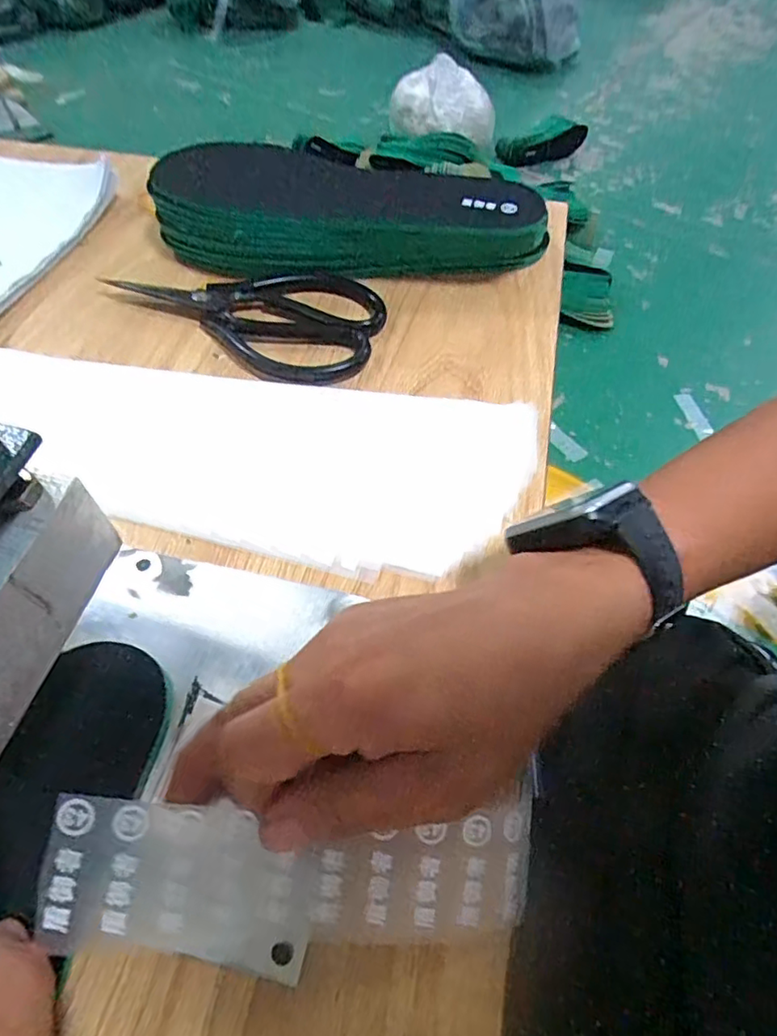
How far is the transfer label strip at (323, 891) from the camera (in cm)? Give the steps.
Edge pixels: (40, 879), (528, 857)
Real size: about 15.8 cm
Apparent size = sqrt((528 - 40)^2 + (879 - 857)^2) = 488 px
Focal length: about 580 px
Distance from the camera = focal length * real size / apparent size = 580 * 15.8 / 488 = 18.8 cm
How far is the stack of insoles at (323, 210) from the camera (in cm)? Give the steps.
Edge pixels: (154, 210), (546, 210)
Real size: about 26.9 cm
Apparent size = 546 - 154 = 392 px
Distance from the camera = focal length * real size / apparent size = 580 * 26.9 / 392 = 39.8 cm
